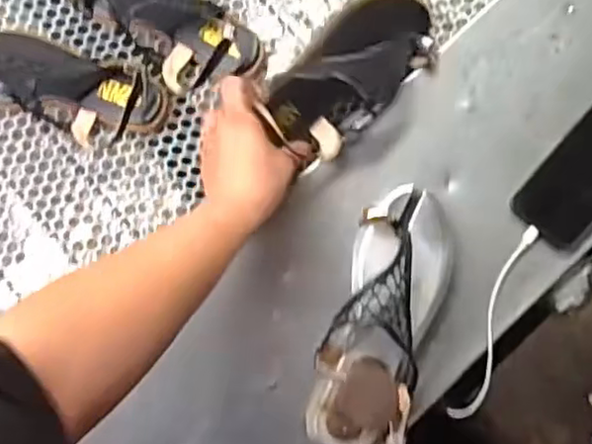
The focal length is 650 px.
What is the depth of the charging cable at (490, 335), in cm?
61.4
